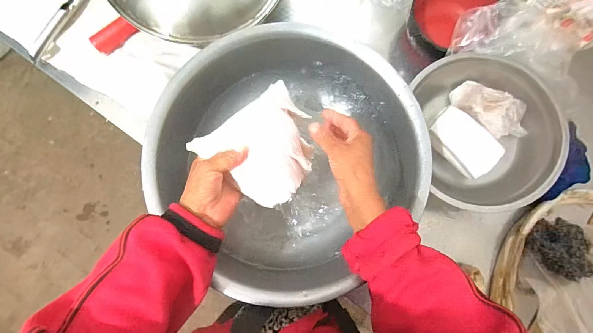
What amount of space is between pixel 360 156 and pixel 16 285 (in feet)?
5.357

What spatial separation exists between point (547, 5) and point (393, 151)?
35.1cm

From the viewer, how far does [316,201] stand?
19.28 inches

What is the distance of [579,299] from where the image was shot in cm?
44.1

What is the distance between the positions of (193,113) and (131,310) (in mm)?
293

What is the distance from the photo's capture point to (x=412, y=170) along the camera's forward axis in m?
0.427

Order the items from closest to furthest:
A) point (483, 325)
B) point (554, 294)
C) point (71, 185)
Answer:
point (483, 325) < point (554, 294) < point (71, 185)

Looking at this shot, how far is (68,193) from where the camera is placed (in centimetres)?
133.9

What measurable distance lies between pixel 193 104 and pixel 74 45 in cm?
32.1

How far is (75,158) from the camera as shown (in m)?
1.366

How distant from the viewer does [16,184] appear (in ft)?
4.372

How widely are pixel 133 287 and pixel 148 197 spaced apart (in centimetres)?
13.8

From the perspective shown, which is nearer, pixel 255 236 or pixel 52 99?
pixel 255 236

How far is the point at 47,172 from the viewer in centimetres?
134.5

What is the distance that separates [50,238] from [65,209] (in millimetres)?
129

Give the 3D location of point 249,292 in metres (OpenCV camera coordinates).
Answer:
(-0.061, 0.162, 0.389)

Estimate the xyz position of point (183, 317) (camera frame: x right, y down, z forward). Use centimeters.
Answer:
(-13.2, 17.7, 35.3)

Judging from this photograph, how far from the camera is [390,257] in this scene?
0.312 m

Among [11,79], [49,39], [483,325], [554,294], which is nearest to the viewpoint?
[483,325]

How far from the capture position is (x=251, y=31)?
45.8 centimetres

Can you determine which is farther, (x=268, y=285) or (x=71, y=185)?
(x=71, y=185)

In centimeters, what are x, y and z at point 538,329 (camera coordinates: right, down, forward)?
(37.0, 25.0, 46.1)

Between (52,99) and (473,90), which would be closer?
(473,90)
